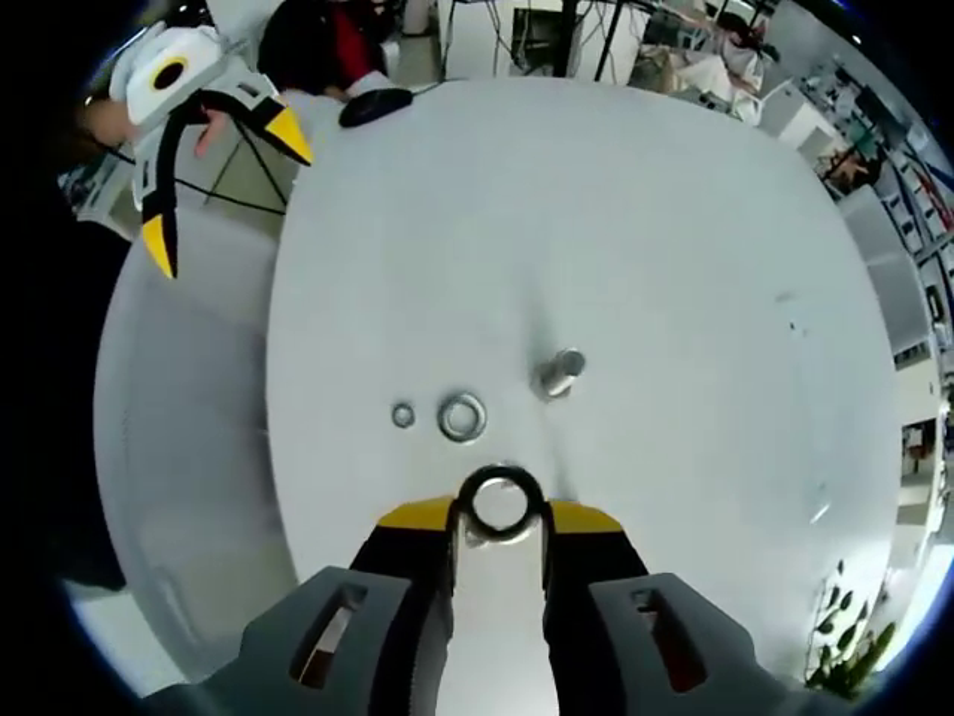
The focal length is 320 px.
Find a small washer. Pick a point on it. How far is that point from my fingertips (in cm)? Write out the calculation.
Where the fingertips would meet: at (497, 509), depth ≈ 12.5 cm
Small washer: at (468, 402), depth ≈ 23.2 cm
Ahead = object depth − fingertip depth = 23.2 − 12.5 = 10.7 cm
Right of the fingertips ≈ -1.8 cm
Down from the fingertips ≈ -3.4 cm
Distance = √(ahead² + right² + down²) = √(10.7² + (-1.8)² + (-3.4)²) = 11.4 cm
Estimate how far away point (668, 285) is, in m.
0.26
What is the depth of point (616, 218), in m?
0.28
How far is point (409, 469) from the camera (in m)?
0.22
